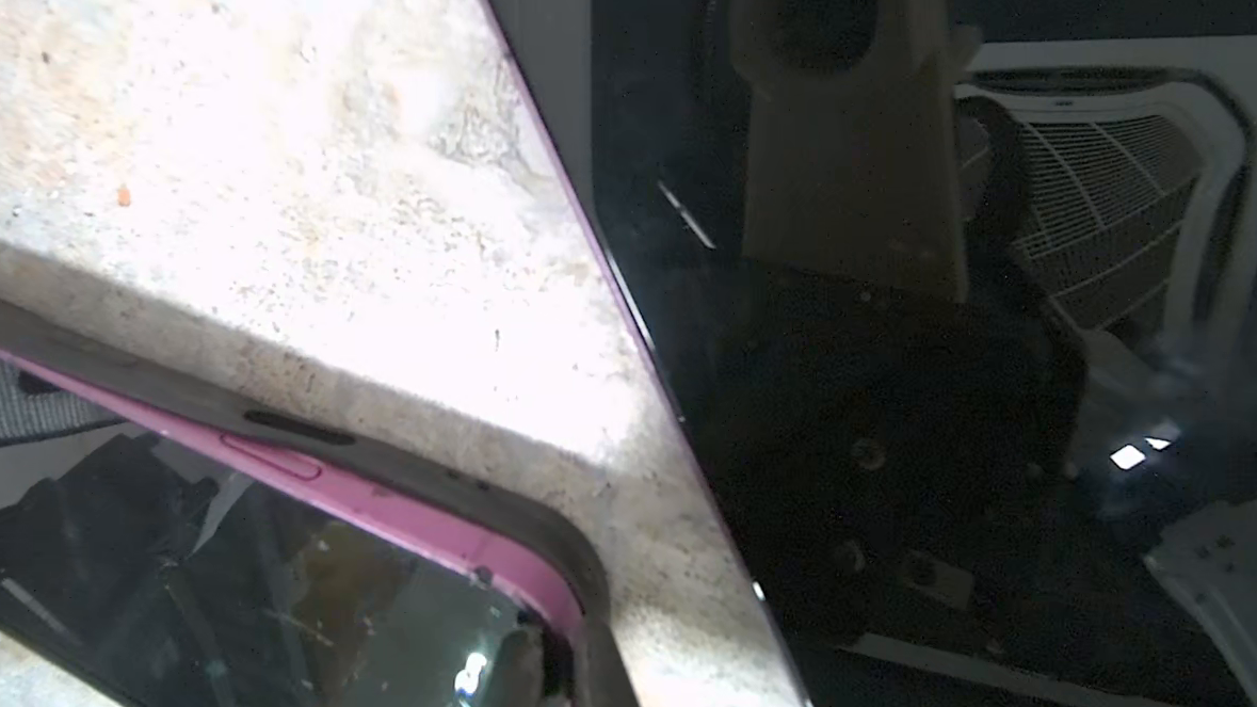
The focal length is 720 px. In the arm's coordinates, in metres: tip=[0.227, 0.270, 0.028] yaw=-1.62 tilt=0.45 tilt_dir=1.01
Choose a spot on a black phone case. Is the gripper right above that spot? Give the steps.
Black phone case: pixel (426, 475)
Where the gripper would land: (556, 629)
Gap right in the picture: about -0.023 m
Gap up in the picture: about 0.017 m
Picture right, in the arm's axes = (cos(yaw), sin(yaw)) = (cos(-1.62), sin(-1.62)) = (-0.049, -0.999)
Picture up, in the arm's axes = (-sin(yaw), cos(yaw)) = (0.999, -0.049)
Move = gap right * picture right + gap up * picture up = -0.023 * (-0.049, -0.999) + 0.017 * (0.999, -0.049) = (0.018, 0.022) m
New position = tip + move = (0.227, 0.270) + (0.018, 0.022) = (0.245, 0.292) m
Distance to move = sqrt(0.018^2 + 0.022^2) = 0.028 m
Lined up (within 0.02 m)? 0.028 >= 0.02, so no
